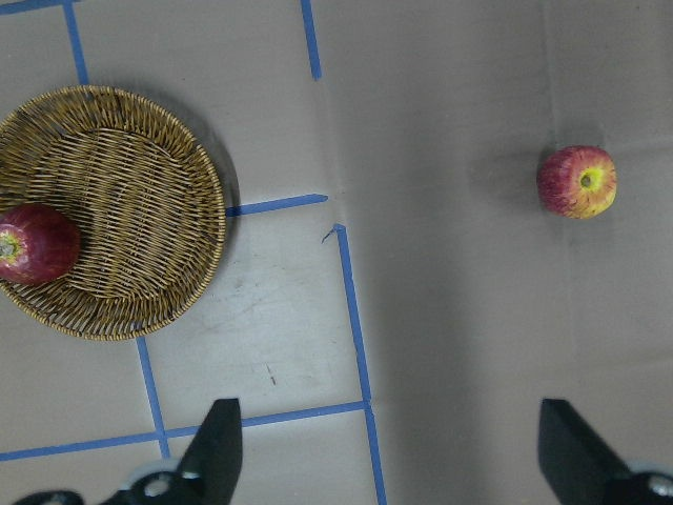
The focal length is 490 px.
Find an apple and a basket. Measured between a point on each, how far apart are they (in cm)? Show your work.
Apple: pixel (578, 176), depth ≈ 45.4 cm
Basket: pixel (99, 153), depth ≈ 50.3 cm
Offset across the image ≈ 47.2 cm
Depth offset = 50.3 − 45.4 = 4.9 cm
Distance = √(offset across the image² + depth offset²) = √(47.2² + 4.9²) = 47.5 cm
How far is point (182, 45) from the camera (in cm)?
49.6
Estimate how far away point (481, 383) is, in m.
0.546
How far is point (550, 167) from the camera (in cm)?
47.0
